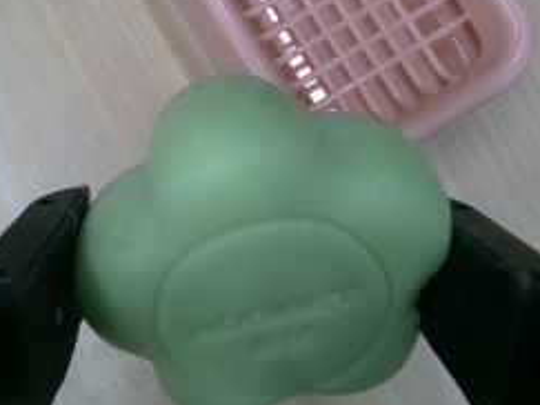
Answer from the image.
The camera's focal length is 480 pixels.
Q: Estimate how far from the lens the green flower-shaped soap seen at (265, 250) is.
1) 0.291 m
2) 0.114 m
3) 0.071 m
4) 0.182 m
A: 3
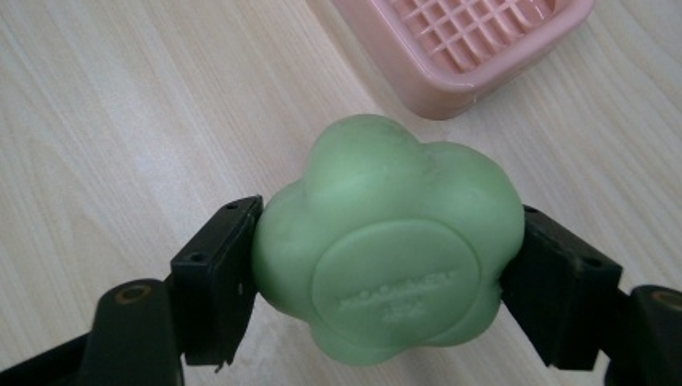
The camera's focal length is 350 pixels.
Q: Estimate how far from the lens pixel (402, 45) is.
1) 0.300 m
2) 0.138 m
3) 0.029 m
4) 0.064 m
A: 2
